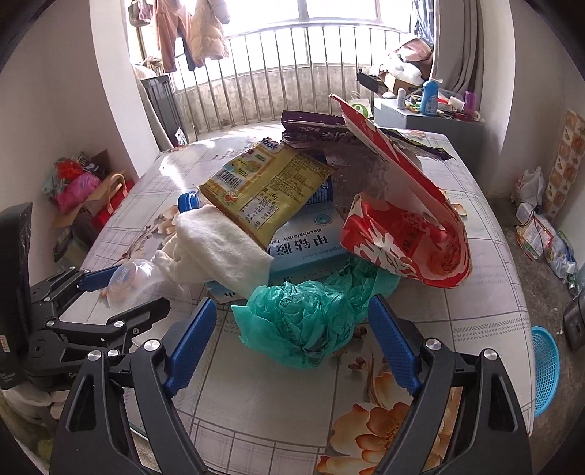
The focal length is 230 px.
Query: Which is farther from the spot the photo was taken from, pixel x=172, y=86 or pixel x=286, y=240?
Result: pixel x=172, y=86
Query: distance camera pixel x=357, y=426
Report lengths in cm.
Result: 10.8 cm
Query: Pixel x=309, y=192 and pixel x=122, y=129: how much farther off is the second one, in cm?
Result: 66.6 cm
Query: Quick one: depth of pixel x=337, y=346, in cm?
Result: 13.1 cm
